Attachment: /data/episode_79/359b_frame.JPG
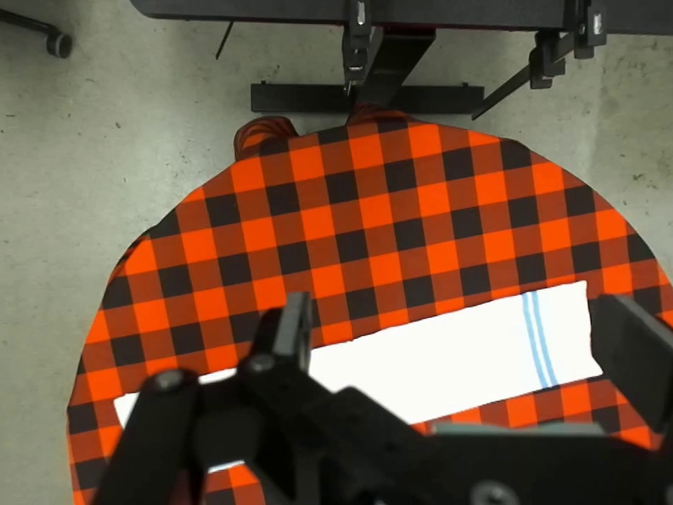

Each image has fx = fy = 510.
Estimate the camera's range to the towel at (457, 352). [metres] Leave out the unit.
0.727
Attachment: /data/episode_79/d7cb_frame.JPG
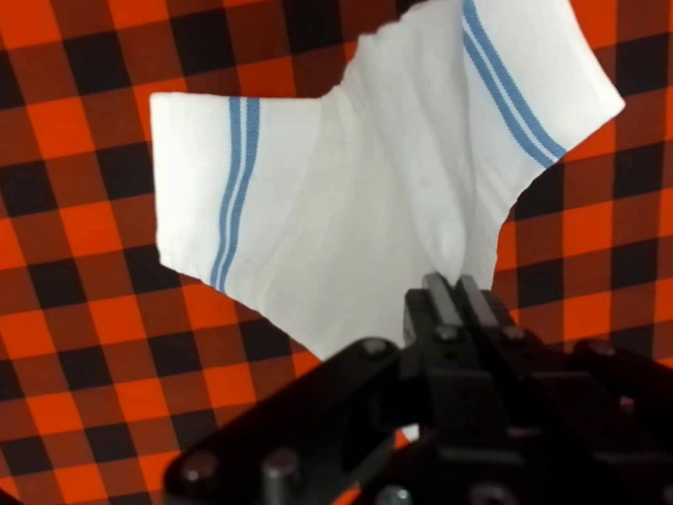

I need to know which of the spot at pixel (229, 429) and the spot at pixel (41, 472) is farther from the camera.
spot at pixel (41, 472)
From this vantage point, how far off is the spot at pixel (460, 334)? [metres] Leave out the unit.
0.128
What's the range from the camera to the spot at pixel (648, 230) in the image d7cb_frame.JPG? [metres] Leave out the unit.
0.425
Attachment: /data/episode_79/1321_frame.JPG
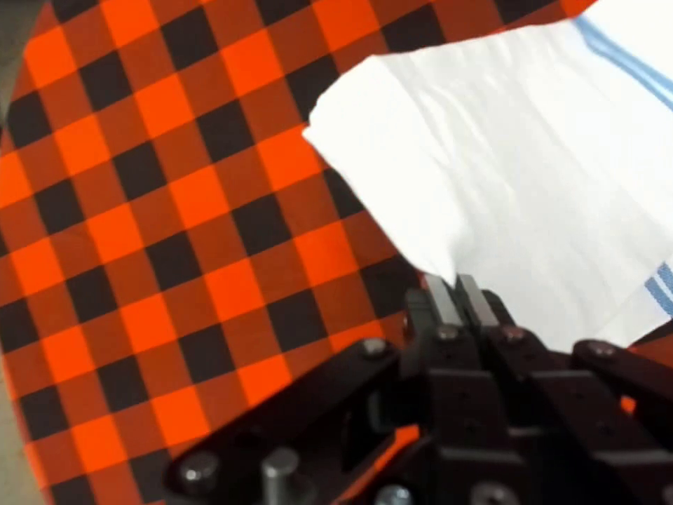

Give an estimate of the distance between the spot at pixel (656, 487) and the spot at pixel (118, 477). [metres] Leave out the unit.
0.481
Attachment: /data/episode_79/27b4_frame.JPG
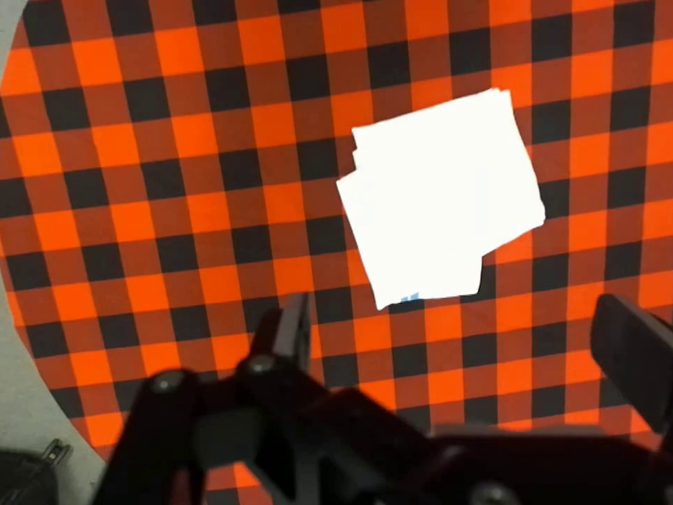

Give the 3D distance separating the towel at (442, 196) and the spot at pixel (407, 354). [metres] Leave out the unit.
0.187
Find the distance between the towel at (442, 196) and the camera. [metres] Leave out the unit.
0.547
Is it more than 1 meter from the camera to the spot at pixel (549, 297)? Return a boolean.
False
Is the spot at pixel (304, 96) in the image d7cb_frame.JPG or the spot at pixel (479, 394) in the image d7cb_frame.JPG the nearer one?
spot at pixel (479, 394) in the image d7cb_frame.JPG
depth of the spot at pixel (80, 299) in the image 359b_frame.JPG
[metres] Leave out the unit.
1.513
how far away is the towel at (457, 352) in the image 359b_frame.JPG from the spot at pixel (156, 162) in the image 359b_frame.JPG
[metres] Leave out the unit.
1.087
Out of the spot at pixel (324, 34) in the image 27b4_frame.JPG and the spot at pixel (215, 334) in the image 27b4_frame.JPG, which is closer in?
spot at pixel (324, 34) in the image 27b4_frame.JPG
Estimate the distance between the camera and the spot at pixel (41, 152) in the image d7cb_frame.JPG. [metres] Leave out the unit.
0.405
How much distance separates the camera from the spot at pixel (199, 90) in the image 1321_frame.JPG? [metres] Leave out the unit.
0.422
